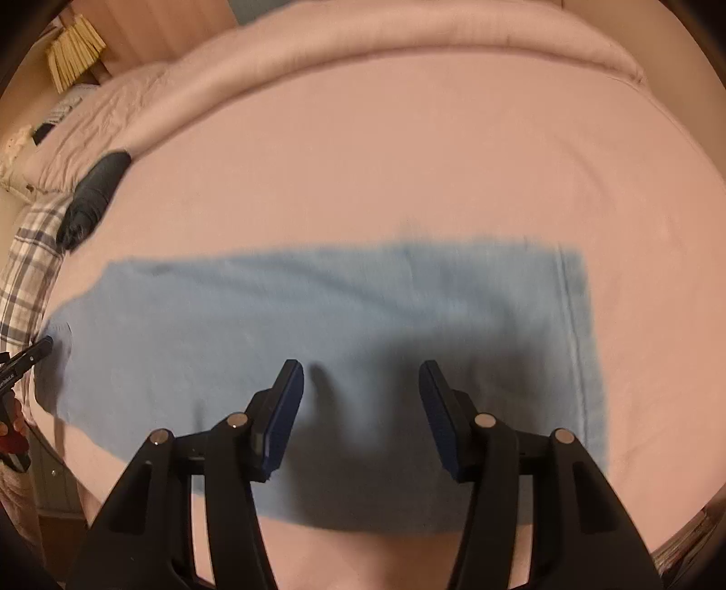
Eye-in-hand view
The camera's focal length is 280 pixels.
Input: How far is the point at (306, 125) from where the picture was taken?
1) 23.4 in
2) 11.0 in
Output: 2
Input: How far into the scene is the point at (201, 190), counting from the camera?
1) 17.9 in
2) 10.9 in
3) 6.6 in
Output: 2
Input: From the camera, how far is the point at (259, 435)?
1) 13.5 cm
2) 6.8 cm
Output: 2
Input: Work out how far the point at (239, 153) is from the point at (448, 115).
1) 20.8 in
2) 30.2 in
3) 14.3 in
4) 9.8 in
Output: 4
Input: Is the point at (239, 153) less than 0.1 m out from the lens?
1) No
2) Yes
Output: 1
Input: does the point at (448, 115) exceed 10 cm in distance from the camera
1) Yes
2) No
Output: 1
